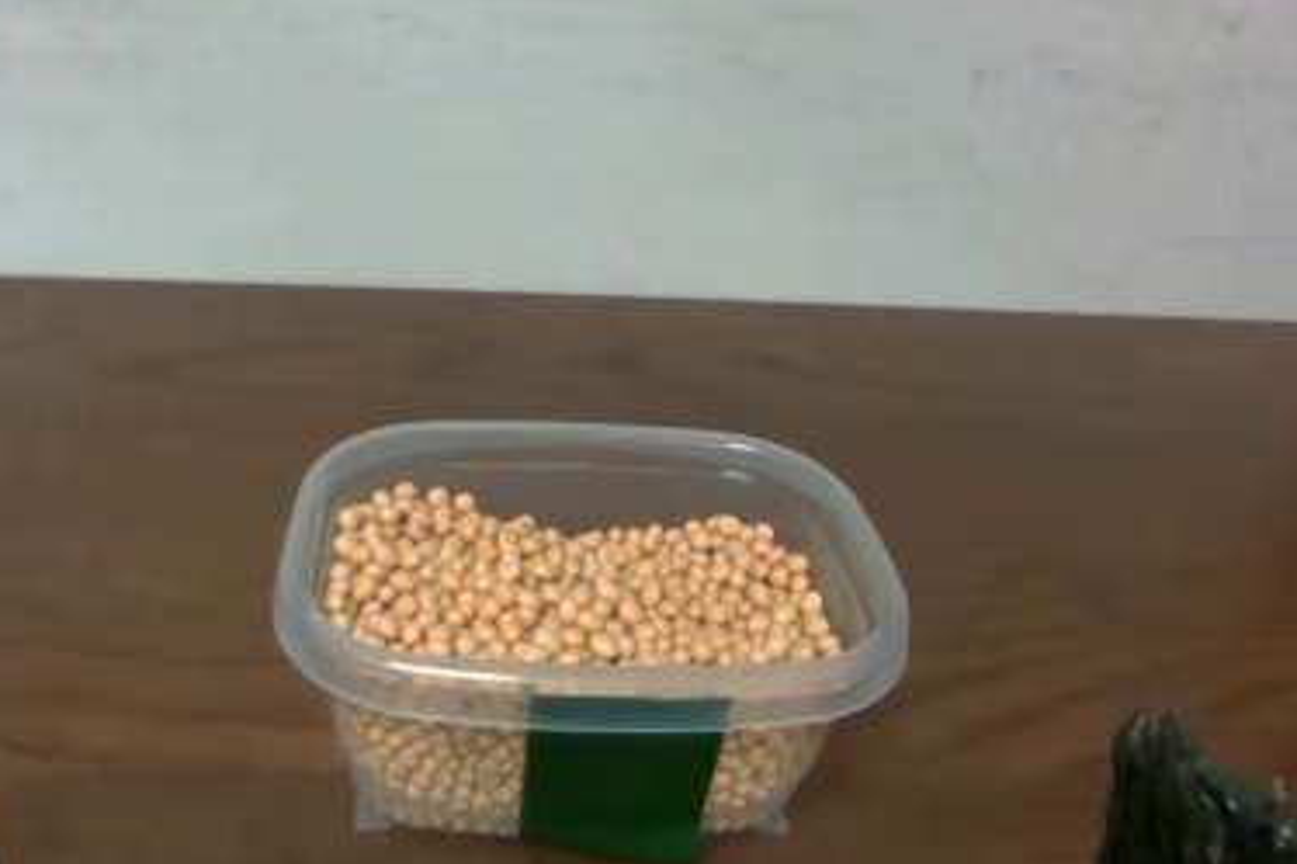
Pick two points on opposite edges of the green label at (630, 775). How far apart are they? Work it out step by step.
True size ≈ 4.5 cm
Edges: (529, 763), (708, 785)
Size in pixels = √((708 - 529)² + (785 - 763)²) = 180 px
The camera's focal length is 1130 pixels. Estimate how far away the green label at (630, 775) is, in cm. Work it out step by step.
Distance = focal length · true size / size in pixels = 1130 · 4.5 / 180 = 28.2 cm
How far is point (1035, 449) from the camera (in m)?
0.506
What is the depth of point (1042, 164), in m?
0.599
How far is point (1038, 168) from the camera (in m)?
0.600
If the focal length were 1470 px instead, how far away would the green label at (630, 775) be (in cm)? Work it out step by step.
Distance = focal length · true size / size in pixels = 1470 · 4.5 / 180 = 36.8 cm
